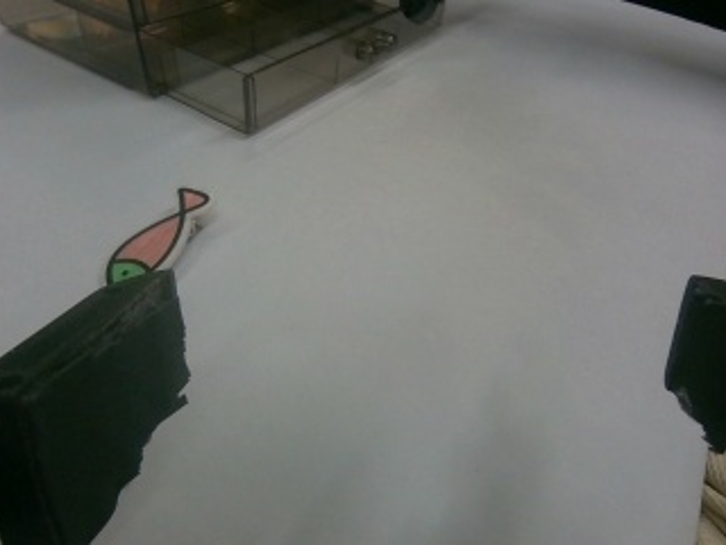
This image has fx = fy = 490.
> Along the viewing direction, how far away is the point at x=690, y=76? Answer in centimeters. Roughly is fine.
Approx. 40 centimeters
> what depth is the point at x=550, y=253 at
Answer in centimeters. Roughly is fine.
Approx. 22 centimeters
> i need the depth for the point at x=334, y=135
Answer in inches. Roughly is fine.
Approx. 11 inches
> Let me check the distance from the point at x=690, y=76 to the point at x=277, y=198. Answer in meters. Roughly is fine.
Approx. 0.38 meters
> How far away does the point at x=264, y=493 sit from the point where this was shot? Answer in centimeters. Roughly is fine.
Approx. 13 centimeters
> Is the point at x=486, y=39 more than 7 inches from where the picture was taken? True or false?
True
